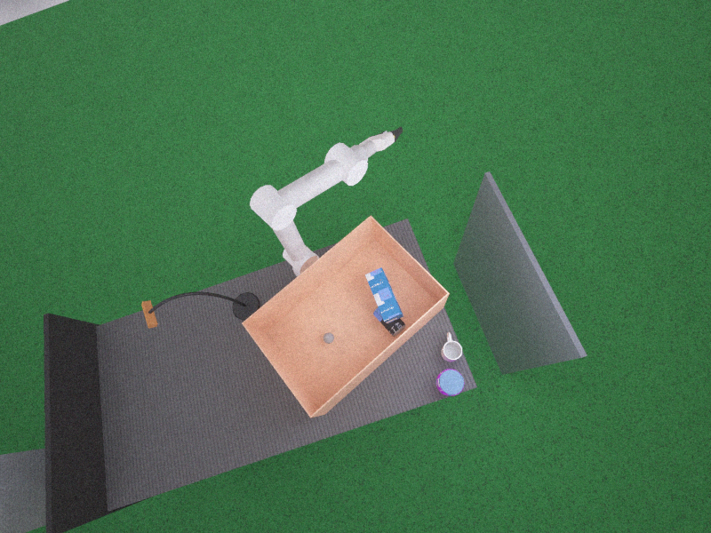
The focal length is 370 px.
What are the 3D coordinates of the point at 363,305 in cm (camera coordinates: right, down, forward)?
(3.0, 15.4, 149.6)

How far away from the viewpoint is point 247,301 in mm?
1549

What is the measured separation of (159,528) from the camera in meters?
2.182

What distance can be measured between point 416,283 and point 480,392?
3.551 ft

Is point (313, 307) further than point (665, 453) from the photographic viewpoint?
No

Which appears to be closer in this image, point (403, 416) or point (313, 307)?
point (313, 307)

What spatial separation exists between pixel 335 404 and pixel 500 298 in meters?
0.932

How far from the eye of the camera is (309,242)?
2.651 meters

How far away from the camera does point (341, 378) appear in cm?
141.5

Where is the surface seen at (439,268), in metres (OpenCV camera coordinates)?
(0.553, 0.015, 2.467)

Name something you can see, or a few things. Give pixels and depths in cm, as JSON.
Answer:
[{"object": "mug", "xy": [451, 350], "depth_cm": 139.5}, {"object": "jar", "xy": [450, 382], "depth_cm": 125.7}, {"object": "box", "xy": [384, 296], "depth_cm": 135.4}]

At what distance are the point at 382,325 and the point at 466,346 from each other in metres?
1.038

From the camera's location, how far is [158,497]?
223.6 centimetres

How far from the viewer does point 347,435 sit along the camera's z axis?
2212 mm

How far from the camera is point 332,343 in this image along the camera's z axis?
1462 millimetres

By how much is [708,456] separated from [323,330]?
2.156 meters

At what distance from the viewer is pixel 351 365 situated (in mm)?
1426
